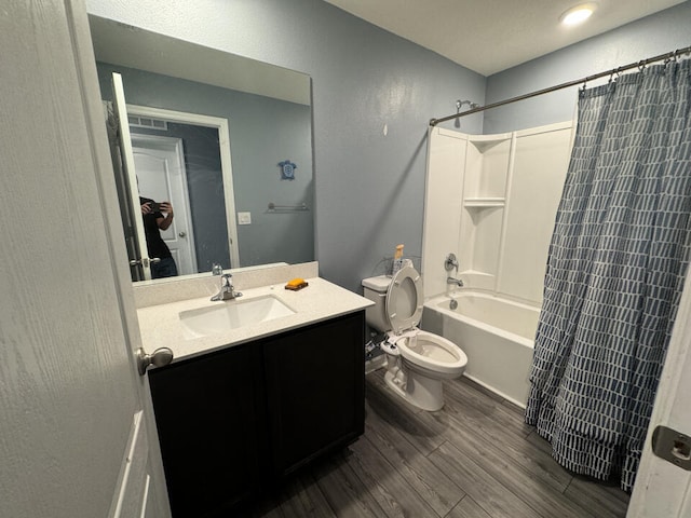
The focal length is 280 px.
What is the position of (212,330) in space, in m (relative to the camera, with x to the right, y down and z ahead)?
(-0.66, 0.35, 1.35)

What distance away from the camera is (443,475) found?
142 centimetres

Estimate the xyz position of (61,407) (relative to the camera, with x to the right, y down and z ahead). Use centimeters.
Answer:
(-30, 16, 29)

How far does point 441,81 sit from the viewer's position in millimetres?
2221

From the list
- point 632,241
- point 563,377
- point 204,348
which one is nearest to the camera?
point 204,348

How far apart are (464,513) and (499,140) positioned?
2694 mm

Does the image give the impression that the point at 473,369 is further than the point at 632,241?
Yes

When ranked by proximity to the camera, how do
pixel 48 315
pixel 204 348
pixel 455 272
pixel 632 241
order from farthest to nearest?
pixel 455 272 > pixel 632 241 > pixel 204 348 > pixel 48 315

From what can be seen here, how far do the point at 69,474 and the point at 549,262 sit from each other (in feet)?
6.48

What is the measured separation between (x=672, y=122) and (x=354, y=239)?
162 cm

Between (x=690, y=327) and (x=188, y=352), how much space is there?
1.22m

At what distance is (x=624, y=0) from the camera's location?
1.58m

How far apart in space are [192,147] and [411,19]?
5.16 feet

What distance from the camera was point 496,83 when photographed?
251cm

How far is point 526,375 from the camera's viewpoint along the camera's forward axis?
1.83m

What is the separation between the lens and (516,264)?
248 centimetres

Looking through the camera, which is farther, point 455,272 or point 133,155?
point 455,272

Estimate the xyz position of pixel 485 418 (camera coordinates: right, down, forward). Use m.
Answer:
(0.91, 1.03, 1.78)

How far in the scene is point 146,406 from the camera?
68 cm

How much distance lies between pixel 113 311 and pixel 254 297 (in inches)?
39.6

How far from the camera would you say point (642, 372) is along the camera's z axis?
1.24 meters

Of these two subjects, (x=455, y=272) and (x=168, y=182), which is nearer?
(x=168, y=182)

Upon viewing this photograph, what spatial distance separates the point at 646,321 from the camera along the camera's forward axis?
1.22 metres
